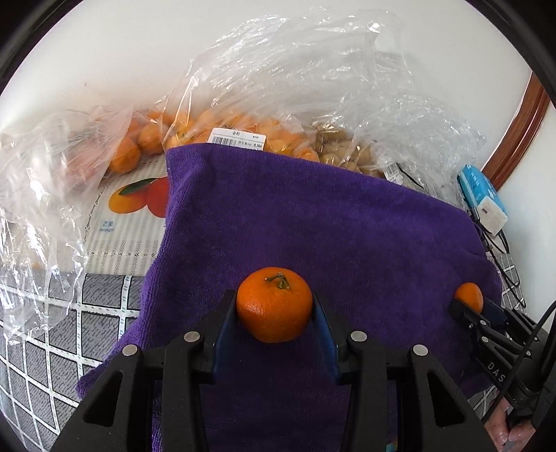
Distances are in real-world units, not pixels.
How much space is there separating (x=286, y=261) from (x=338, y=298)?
0.046 metres

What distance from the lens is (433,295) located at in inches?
6.25

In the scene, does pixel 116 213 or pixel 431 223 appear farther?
pixel 431 223

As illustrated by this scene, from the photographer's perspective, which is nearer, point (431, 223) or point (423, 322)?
point (423, 322)

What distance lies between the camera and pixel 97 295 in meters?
0.109

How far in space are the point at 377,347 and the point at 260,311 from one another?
0.183ft

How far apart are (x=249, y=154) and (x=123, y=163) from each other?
139 mm

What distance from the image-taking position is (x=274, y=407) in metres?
0.097

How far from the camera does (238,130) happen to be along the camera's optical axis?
0.186 m

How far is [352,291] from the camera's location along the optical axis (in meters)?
0.149

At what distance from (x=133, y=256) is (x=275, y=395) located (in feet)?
0.458

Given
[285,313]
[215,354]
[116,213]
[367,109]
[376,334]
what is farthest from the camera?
[367,109]

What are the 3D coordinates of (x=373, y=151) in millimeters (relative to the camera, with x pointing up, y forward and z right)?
(98, 200, 107)

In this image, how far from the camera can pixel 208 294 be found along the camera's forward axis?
0.122 meters

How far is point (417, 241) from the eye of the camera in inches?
7.52

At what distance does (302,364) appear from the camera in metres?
0.116

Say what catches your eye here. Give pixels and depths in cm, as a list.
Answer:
- stem [283,283]: 10.7 cm
- purple towel [313,216]: 17.9 cm

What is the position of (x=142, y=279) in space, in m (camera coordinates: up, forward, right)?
(-0.026, 0.127, -0.092)
